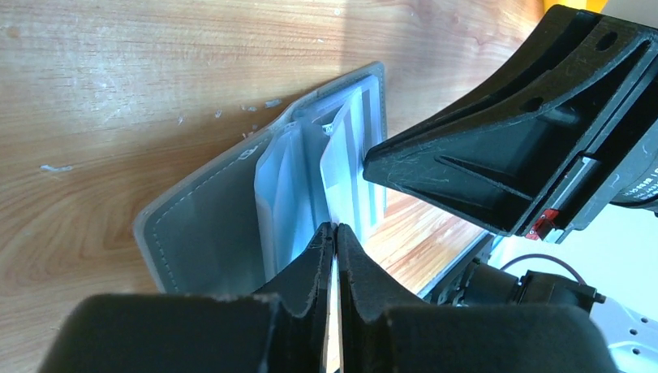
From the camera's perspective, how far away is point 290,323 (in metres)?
0.040

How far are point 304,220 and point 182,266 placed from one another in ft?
0.175

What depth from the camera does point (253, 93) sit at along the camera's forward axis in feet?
0.460

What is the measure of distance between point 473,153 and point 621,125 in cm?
5.9

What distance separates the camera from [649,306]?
582 mm

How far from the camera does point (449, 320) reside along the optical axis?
0.032 meters

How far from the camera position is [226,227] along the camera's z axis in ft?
0.469

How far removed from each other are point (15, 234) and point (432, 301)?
1.267ft

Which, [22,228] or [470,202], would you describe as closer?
[22,228]

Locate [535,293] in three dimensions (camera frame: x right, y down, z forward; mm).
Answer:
(244, 126, 404)

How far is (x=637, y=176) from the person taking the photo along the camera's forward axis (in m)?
0.149

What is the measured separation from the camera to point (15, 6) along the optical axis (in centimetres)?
8.4

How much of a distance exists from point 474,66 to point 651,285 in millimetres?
570

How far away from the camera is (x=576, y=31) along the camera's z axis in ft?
0.507

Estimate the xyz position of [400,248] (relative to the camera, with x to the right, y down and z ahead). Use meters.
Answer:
(0.061, 0.053, 0.297)

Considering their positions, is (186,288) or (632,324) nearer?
(186,288)

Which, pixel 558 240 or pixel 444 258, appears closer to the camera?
pixel 558 240

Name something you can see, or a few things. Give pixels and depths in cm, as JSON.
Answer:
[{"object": "grey cover", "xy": [206, 226], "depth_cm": 13.6}]
